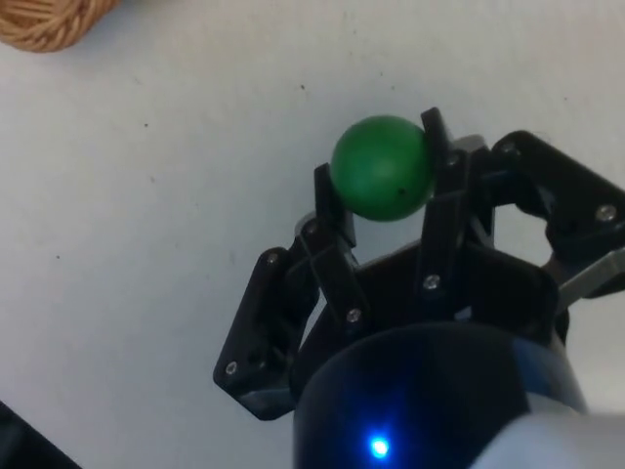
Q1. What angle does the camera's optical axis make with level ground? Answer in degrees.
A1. ~54 deg

